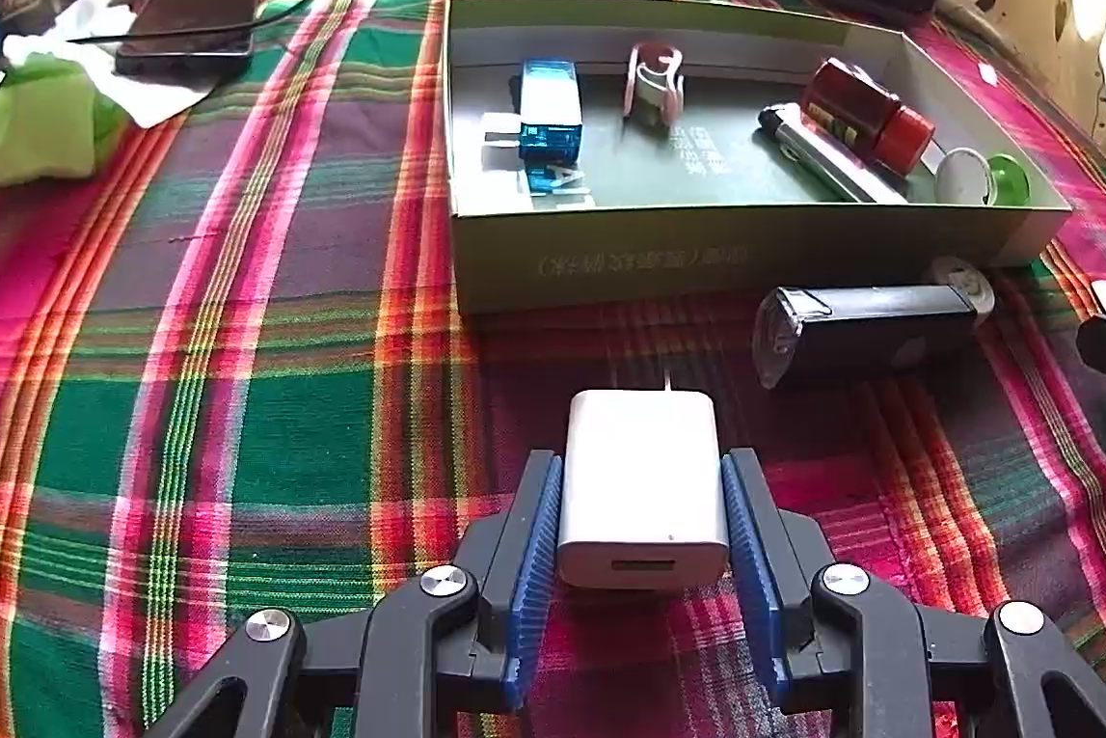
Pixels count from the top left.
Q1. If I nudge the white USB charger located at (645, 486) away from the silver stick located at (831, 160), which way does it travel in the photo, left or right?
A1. left

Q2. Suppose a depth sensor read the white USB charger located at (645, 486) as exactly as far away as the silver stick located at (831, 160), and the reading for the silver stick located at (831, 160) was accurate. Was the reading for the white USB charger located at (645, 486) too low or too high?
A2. too high

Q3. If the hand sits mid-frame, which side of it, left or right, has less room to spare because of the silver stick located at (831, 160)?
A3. right

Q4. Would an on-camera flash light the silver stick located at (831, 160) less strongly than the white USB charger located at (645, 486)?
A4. yes

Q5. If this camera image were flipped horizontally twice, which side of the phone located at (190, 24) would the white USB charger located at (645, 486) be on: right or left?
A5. right

